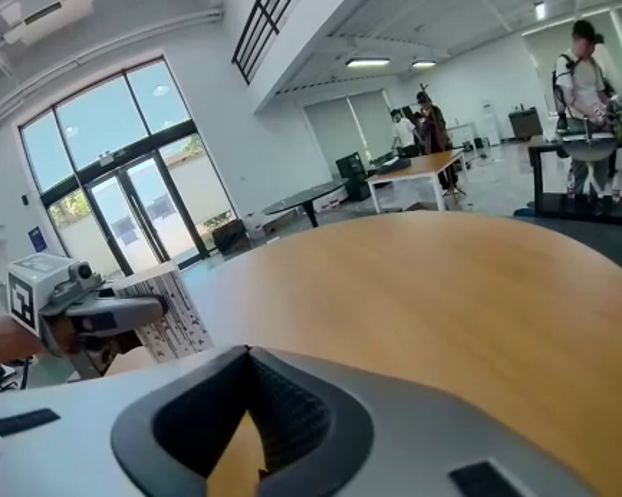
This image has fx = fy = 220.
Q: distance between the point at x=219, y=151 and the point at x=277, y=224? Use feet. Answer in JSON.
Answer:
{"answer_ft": 6.0}
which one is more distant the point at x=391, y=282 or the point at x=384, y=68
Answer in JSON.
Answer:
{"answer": "point at x=384, y=68"}
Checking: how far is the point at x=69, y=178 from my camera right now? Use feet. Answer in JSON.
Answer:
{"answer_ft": 7.4}
